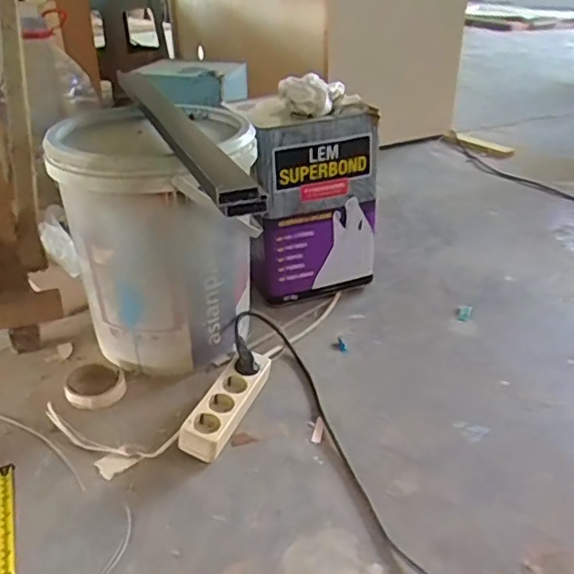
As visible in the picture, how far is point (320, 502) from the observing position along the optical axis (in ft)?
2.41

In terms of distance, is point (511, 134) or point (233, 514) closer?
point (233, 514)

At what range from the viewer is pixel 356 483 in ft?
2.50

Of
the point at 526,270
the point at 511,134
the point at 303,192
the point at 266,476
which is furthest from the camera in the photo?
the point at 511,134

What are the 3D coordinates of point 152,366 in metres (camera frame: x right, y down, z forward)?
(-0.216, 0.128, 0.939)

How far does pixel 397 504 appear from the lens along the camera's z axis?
0.73m

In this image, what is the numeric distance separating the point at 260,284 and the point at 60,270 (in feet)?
1.31

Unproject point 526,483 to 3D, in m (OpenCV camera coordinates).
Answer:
(0.312, 0.255, 0.764)

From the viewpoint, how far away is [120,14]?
2326 mm

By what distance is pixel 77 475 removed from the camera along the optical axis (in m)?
0.77

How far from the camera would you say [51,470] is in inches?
30.55

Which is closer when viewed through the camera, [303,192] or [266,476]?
[266,476]

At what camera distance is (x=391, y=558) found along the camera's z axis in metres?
0.67

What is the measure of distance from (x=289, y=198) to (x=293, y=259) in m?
0.12

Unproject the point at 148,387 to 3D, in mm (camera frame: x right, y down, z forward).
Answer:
(-219, 158, 929)

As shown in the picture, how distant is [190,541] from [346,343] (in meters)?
0.45

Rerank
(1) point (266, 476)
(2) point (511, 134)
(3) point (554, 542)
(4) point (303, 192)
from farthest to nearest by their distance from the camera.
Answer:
(2) point (511, 134) > (4) point (303, 192) > (1) point (266, 476) > (3) point (554, 542)

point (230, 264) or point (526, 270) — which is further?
point (526, 270)

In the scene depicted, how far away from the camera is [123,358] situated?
94.8 centimetres

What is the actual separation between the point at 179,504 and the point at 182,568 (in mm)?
88

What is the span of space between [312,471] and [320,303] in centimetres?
42.7

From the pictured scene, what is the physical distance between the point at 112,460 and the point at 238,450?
0.554ft

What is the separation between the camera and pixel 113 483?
29.92 inches
